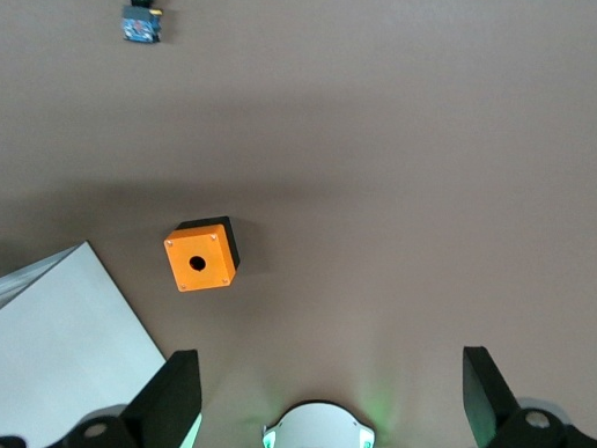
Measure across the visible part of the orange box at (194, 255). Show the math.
Actual size ≈ 8.9 cm
Opposite edges: (169, 260), (236, 249)
Apparent size = √((236 − 169)² + (260 − 249)²) = 68 px
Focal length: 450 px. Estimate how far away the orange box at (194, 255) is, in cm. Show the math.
Distance = focal length × actual size / apparent size = 450 × 8.9 / 68 = 58.9 cm
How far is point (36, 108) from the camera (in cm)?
58.1
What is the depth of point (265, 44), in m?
0.562
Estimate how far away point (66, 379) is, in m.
0.517
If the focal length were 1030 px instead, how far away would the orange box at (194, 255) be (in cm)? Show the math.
Distance = focal length × actual size / apparent size = 1030 × 8.9 / 68 = 134.8 cm
